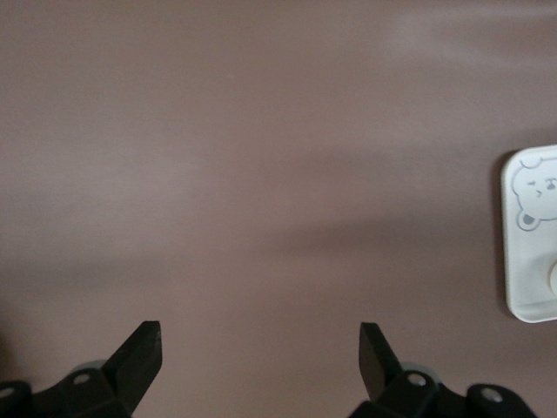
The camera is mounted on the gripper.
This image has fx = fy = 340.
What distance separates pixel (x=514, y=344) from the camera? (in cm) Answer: 44.3 cm
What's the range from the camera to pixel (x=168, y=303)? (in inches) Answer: 15.9 in
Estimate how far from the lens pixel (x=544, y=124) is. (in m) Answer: 0.412 m
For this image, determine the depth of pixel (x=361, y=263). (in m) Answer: 0.415 m
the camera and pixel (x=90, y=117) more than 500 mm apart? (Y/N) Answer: N
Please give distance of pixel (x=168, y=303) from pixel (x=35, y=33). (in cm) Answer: 33.1 cm
